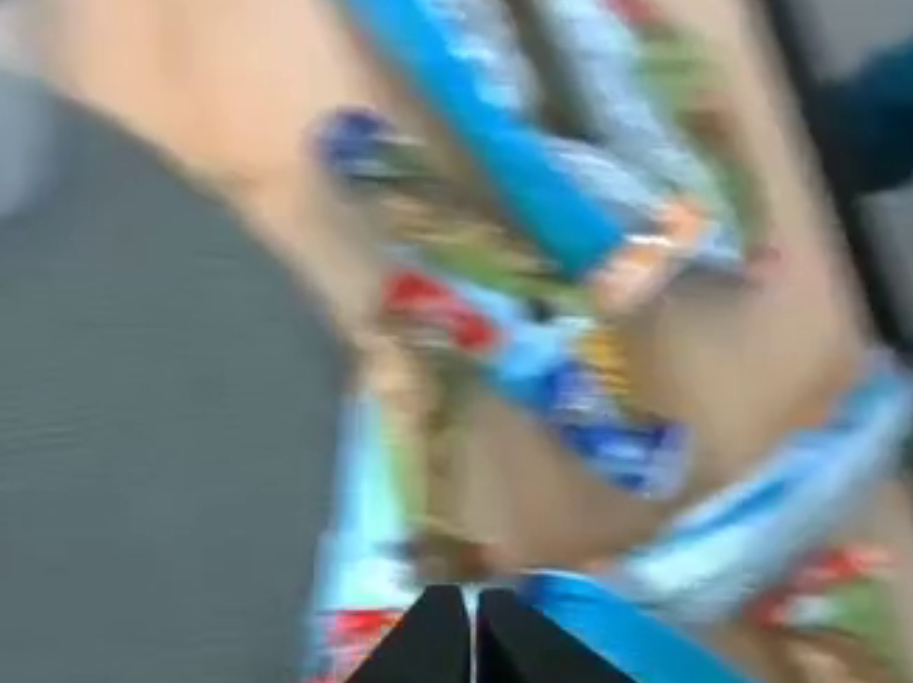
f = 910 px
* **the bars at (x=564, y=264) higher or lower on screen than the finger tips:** Higher
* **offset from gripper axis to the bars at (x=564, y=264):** Right: 3.8 cm and up: 2.2 cm
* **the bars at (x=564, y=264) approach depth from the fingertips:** 16.3 cm
